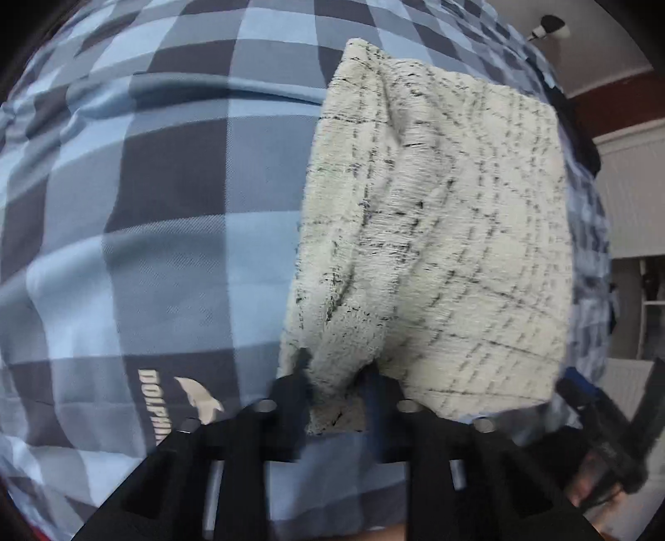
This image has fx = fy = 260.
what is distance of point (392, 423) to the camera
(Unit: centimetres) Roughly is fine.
I'd estimate 7 cm.
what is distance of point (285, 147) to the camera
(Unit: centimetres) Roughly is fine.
I'd estimate 15 cm.
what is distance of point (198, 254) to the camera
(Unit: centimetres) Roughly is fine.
I'd estimate 13 cm.
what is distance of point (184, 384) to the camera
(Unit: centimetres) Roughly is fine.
I'd estimate 12 cm.
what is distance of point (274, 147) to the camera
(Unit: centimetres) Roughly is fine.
I'd estimate 14 cm.
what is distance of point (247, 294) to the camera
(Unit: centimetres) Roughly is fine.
I'd estimate 14 cm.
